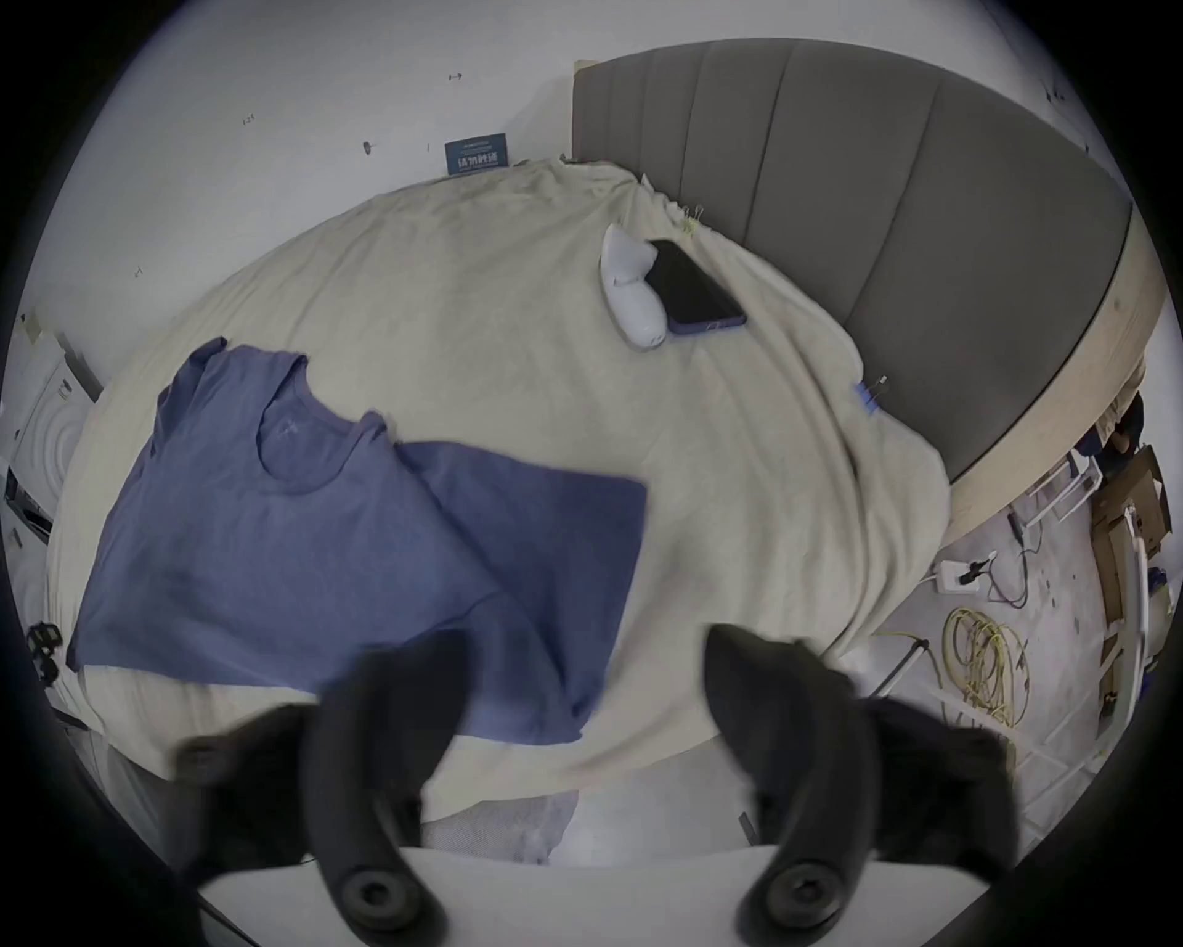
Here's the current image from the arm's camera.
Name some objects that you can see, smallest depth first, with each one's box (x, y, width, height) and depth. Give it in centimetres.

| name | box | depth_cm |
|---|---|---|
| black smartphone | [645, 239, 101, 96] | 28.0 |
| beige bed sheet | [49, 162, 900, 656] | 28.5 |

